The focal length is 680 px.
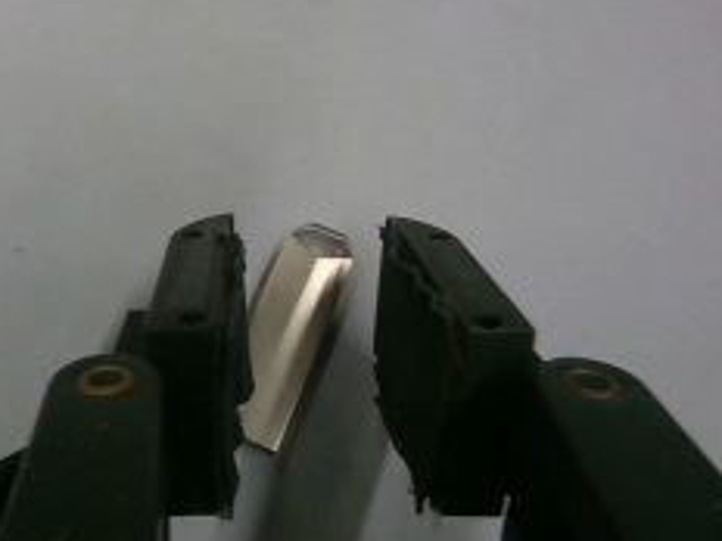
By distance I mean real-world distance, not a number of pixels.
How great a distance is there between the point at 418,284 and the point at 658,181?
0.239 ft

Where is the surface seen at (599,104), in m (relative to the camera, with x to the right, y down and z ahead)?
(0.046, -0.033, 0.141)

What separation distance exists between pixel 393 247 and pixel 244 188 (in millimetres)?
38

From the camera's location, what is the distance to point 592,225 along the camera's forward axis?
13.0cm

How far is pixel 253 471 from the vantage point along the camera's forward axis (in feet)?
0.336

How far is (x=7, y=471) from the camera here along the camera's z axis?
6.3cm

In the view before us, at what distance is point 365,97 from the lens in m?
0.132

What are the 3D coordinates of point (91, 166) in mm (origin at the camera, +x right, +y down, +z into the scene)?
(-49, -19, 115)

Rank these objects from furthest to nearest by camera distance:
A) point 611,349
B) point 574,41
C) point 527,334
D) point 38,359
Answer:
point 574,41 > point 611,349 > point 38,359 > point 527,334

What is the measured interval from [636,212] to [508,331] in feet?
0.228

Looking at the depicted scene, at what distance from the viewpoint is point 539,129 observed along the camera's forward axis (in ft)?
0.446

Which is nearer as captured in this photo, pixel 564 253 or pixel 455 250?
pixel 455 250

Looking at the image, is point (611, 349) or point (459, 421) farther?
point (611, 349)

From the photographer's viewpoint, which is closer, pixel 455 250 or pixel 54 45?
pixel 455 250

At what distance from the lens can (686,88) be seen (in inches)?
5.75

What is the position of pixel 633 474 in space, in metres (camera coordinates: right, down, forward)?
(0.023, 0.017, 0.063)

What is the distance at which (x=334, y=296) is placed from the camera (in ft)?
0.374

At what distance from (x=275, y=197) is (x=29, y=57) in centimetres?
5.6

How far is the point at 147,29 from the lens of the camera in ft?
0.422

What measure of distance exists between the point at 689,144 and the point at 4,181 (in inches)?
5.08

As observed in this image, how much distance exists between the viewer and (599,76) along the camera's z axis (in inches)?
5.65

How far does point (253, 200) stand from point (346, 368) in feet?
0.111

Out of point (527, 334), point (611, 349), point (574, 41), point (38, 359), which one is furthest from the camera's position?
point (574, 41)
